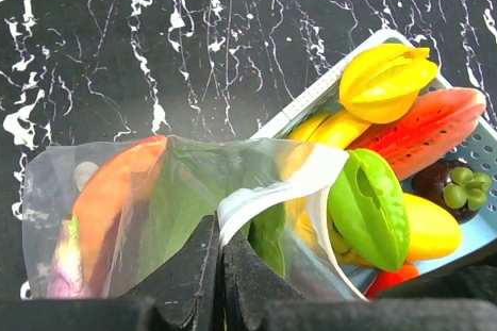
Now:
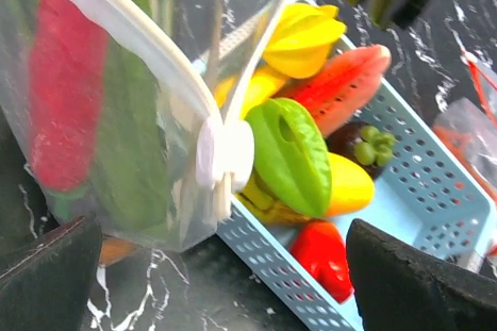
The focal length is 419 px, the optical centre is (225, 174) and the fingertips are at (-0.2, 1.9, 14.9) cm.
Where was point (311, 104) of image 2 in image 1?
[396, 149]
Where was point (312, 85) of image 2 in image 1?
[399, 128]
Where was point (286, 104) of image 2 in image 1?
[366, 156]
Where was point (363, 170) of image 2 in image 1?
[451, 215]
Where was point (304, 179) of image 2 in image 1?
[379, 235]
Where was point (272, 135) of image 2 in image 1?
[350, 188]
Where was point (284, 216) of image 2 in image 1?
[361, 261]
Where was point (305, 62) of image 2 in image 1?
[391, 109]
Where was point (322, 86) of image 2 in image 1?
[409, 132]
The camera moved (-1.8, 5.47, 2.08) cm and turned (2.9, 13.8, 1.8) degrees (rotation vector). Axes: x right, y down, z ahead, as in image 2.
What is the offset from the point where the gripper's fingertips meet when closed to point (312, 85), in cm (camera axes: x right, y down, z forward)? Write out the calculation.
Match in image 1: (399, 128)
Lens distortion: small
Corrected for the turn = (399, 128) rotated by (-2.9, -13.8, -1.8) degrees = (288, 148)
Disparity in y = 148 - 85 = 63 px
Pixels from centre = 148 - 174 = -26 px
Depth = (focal length * move down - pixels from centre * move ahead) / disparity = (419 * 5.47 - (-26) * 2.08) / 63 = (2291.93 - (-54.08)) / 63 = 2346.01 / 63 = 37.2 cm
Right of the camera = (x - centre x) * depth / focal length = (312 - 225) * 37.2 / 419 = 7.7 cm
Down from the camera = (y - centre y) * depth / focal length = (85 - 174) * 37.2 / 419 = -7.9 cm
Offset = (right, down, depth) - fingertips = (7.7, -7.9, 37.2) - (-0.2, 1.9, 14.9) = (7.9, -9.8, 22.3) cm
Would the fingertips close on that exact spot? no
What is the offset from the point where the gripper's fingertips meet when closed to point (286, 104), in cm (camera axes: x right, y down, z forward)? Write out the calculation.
Match in image 1: (366, 156)
Lens distortion: small
Corrected for the turn = (366, 156) rotated by (-2.9, -13.8, -1.8) degrees = (260, 175)
Disparity in y = 175 - 104 = 71 px
Pixels from centre = 175 - 174 = 1 px
Depth = (focal length * move down - pixels from centre * move ahead) / disparity = (419 * 5.47 - 1 * 2.08) / 71 = (2291.93 - 2.08) / 71 = 2289.85 / 71 = 32.3 cm
Right of the camera = (x - centre x) * depth / focal length = (286 - 225) * 32.3 / 419 = 4.7 cm
Down from the camera = (y - centre y) * depth / focal length = (104 - 174) * 32.3 / 419 = -5.4 cm
Offset = (right, down, depth) - fingertips = (4.7, -5.4, 32.3) - (-0.2, 1.9, 14.9) = (4.9, -7.3, 17.4) cm
Would the fingertips close on that exact spot? no
